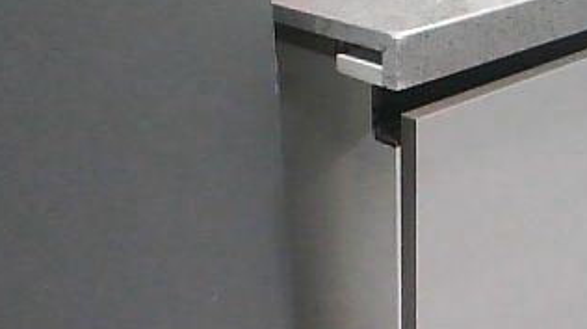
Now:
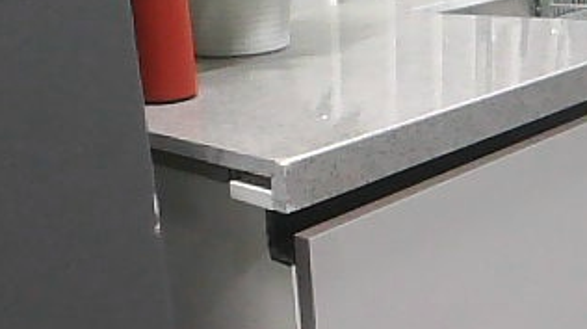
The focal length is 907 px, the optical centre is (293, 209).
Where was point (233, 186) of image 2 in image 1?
[339, 60]
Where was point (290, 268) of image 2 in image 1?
[395, 149]
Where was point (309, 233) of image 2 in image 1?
[417, 113]
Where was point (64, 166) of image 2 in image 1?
[174, 25]
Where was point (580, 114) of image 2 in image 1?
out of view
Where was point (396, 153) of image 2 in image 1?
[516, 32]
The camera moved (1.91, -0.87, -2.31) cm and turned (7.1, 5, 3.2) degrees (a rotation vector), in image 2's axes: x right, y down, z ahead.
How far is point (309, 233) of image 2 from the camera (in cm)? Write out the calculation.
In image 1: (417, 113)
Lens distortion: small
With the camera's turn undone = (417, 113) rotated by (-7.1, -5, -3.2) degrees = (334, 222)
Disparity in x = 334 - 309 = 25 px
Pixels from centre = 334 - 293 = 41 px
Depth = (focal length · move right - pixels from centre · move ahead) / disparity = (907 · 1.91 - 41 · (-2.31)) / 25 = (1732.37 - (-94.71)) / 25 = 1827.08 / 25 = 73.1 cm
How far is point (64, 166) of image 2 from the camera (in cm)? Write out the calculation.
In image 1: (174, 25)
Lens distortion: small
With the camera's turn undone = (174, 25) rotated by (-7.1, -5, -3.2) degrees = (88, 147)
Disparity in x = 88 - 64 = 24 px
Pixels from centre = 88 - 293 = -205 px
Depth = (focal length · move right - pixels from centre · move ahead) / disparity = (907 · 1.91 - (-205) · (-2.31)) / 24 = (1732.37 - 473.55) / 24 = 1258.82 / 24 = 52.5 cm
